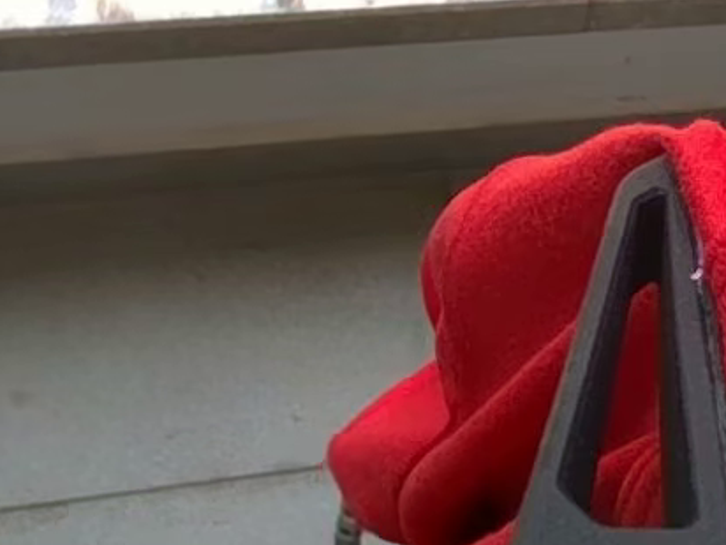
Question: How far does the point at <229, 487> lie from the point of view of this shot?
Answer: Approximately 90.7 centimetres

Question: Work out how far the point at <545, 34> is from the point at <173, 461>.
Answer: Approximately 42.7 centimetres

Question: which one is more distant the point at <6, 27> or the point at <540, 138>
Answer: The point at <540, 138>

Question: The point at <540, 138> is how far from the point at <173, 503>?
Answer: Approximately 40.6 centimetres

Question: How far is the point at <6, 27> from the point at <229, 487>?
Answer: Approximately 37.4 centimetres

